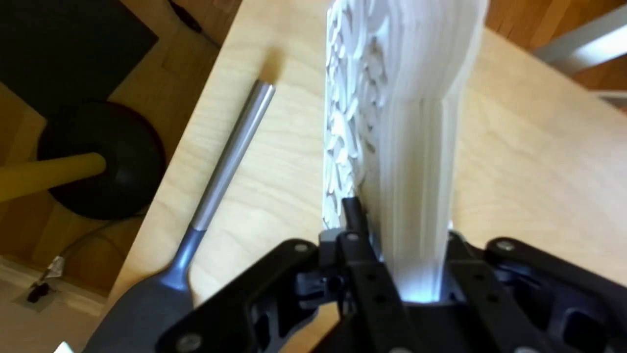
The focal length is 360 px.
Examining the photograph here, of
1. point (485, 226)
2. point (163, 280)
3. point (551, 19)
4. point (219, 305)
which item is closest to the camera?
point (219, 305)

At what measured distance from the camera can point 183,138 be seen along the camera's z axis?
36.1 centimetres

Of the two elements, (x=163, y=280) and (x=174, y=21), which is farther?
(x=174, y=21)

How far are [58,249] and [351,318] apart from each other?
1.29 m

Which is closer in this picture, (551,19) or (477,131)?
(477,131)

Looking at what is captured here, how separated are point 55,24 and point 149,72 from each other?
274 millimetres

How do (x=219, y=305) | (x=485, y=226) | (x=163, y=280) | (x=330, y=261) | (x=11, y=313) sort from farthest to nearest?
(x=11, y=313), (x=485, y=226), (x=163, y=280), (x=330, y=261), (x=219, y=305)

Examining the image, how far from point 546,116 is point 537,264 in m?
0.35

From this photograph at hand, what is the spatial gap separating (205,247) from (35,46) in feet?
3.35

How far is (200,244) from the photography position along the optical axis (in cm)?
38.3

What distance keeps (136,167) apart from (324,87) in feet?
2.79

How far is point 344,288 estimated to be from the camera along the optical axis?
111mm

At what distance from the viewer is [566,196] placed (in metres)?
0.41

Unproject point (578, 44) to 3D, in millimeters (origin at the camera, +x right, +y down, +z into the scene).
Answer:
(302, -155, 415)

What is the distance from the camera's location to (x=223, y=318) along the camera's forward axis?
0.09m

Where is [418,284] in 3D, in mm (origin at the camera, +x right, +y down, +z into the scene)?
(31, 32, 109)

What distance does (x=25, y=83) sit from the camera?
1.02 m

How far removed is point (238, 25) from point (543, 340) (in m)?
0.35

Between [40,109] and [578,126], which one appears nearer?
[578,126]

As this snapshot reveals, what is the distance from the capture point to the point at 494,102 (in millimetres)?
387

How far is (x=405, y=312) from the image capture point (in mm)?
82

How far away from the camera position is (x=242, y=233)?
385 millimetres

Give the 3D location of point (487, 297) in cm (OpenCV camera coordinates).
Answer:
(4.2, 2.9, 8.9)
